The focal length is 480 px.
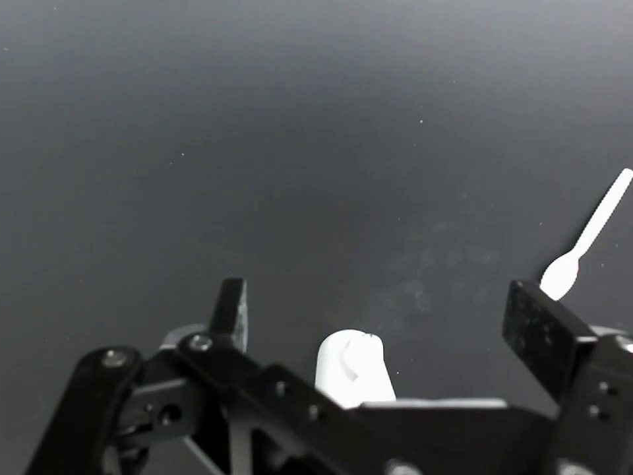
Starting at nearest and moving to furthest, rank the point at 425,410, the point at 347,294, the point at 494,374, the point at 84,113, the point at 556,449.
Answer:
the point at 556,449, the point at 425,410, the point at 84,113, the point at 347,294, the point at 494,374

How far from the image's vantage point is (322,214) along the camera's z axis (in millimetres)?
484

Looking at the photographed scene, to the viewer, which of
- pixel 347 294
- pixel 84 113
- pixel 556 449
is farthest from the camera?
pixel 347 294

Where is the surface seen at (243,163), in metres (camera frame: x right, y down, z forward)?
(-0.071, -0.071, 0.464)

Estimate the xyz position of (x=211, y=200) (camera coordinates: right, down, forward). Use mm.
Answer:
(-106, -37, 479)

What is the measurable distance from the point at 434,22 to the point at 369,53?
5.8cm

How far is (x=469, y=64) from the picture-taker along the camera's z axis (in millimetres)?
430

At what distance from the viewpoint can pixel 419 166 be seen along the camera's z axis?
1.527 ft

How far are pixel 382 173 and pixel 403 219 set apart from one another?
0.05 meters

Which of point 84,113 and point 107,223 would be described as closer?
point 84,113

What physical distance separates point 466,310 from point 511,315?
38.1 centimetres

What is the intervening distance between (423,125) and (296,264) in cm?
18.5

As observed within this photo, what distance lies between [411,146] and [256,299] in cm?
22.7

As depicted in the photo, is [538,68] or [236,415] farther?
[538,68]

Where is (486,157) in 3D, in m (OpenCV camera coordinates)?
(0.158, -0.075, 0.462)

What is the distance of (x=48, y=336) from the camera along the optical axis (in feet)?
1.79

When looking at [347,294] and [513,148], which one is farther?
[347,294]

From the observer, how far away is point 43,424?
598 mm

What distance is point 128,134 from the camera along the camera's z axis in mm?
453

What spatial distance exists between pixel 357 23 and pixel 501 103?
146mm

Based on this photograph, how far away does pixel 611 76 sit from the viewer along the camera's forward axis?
434mm

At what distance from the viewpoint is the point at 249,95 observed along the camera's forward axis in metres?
0.44

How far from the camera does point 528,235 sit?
493mm
